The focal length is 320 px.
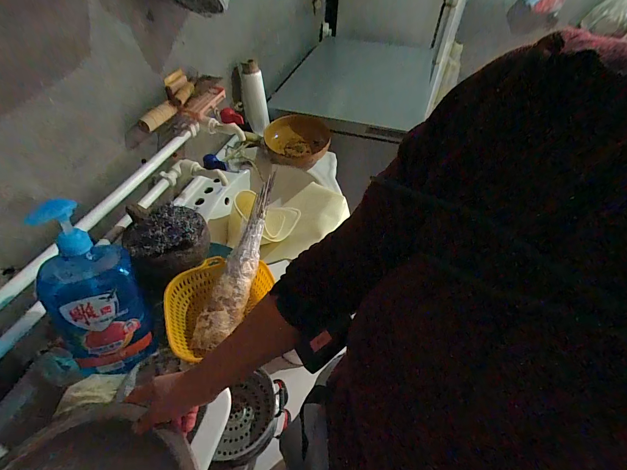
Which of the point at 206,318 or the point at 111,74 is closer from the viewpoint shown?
the point at 206,318

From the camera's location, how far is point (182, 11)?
69.2cm

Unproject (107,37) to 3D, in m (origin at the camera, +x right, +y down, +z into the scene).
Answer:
(-0.366, -0.352, 0.569)

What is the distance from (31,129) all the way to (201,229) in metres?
0.305

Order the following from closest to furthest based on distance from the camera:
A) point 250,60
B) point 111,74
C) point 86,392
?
point 86,392 < point 111,74 < point 250,60

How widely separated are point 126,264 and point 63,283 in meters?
0.074

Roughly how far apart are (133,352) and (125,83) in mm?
522

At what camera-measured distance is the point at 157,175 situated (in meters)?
0.727

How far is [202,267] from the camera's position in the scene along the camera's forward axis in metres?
0.607

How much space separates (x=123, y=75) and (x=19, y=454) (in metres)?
0.646

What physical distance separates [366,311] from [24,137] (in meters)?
0.590

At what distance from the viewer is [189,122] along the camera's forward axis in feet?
2.460

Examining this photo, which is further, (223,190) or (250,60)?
(250,60)

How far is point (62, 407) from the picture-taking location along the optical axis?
454 millimetres

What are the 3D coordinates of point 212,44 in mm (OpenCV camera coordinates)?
(-275, -522, 875)

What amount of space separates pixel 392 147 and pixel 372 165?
0.085 meters

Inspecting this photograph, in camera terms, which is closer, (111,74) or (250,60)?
(111,74)

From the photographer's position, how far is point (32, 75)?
48.8 centimetres

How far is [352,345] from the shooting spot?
37.5 centimetres

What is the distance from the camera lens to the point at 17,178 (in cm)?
49.8

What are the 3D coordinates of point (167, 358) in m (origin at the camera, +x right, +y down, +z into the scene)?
(-0.242, 0.206, 0.531)

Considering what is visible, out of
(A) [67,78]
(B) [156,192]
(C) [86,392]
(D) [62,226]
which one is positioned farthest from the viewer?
(B) [156,192]

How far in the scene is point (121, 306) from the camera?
0.447 meters
